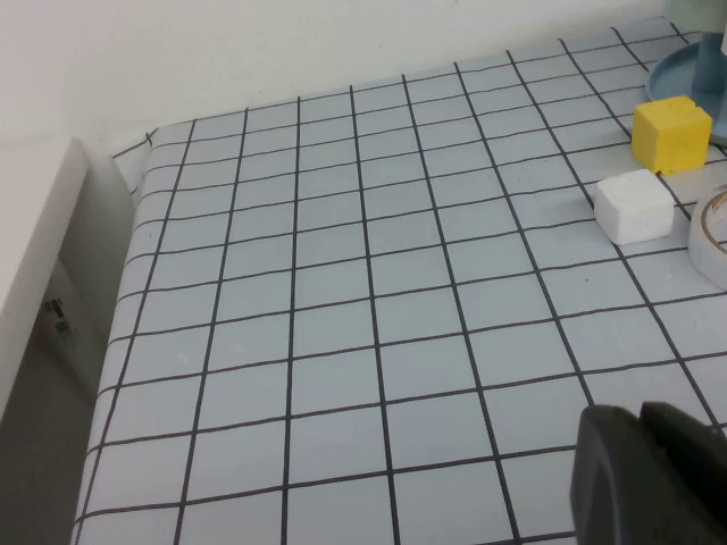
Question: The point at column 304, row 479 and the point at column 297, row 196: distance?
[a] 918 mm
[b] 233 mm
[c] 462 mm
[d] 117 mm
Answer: b

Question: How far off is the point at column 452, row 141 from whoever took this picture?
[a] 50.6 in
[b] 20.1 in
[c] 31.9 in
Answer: b

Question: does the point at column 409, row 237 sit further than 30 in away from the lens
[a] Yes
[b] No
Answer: b

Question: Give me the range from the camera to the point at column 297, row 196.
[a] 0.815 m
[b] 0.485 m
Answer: b

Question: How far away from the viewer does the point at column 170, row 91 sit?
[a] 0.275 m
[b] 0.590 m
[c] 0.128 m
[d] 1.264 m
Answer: b

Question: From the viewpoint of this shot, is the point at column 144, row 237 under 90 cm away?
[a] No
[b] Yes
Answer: b

